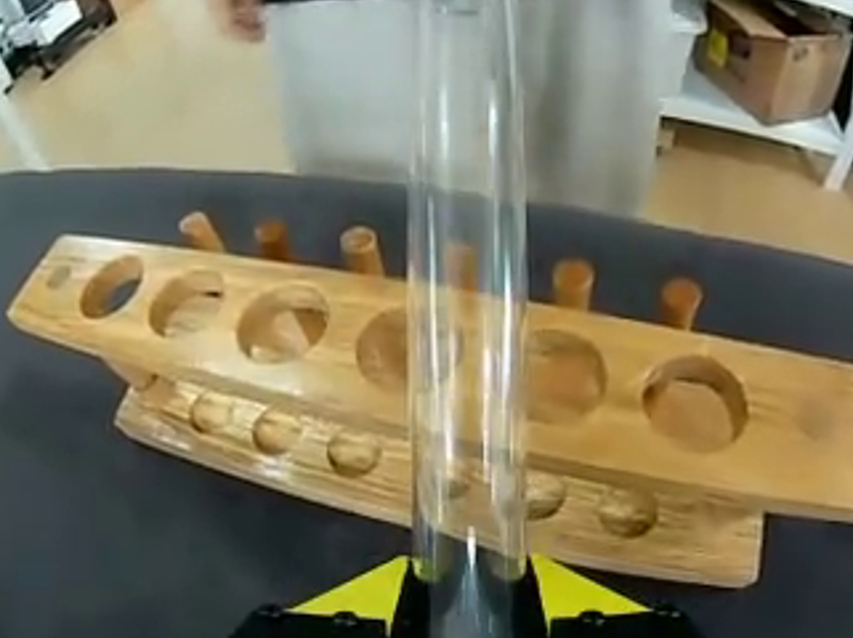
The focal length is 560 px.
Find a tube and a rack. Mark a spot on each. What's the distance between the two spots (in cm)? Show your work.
Tube: pixel (471, 171), depth ≈ 9.7 cm
Rack: pixel (700, 105), depth ≈ 127.6 cm
Gap in the image plane ≈ 83.3 cm
Depth gap = 127.6 - 9.7 = 117.9 cm
Total distance = √(gap in the image plane² + depth gap²) = √(83.3² + 117.9²) = 144.4 cm
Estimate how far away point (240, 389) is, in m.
0.115
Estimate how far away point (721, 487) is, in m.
0.096
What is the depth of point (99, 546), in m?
0.172
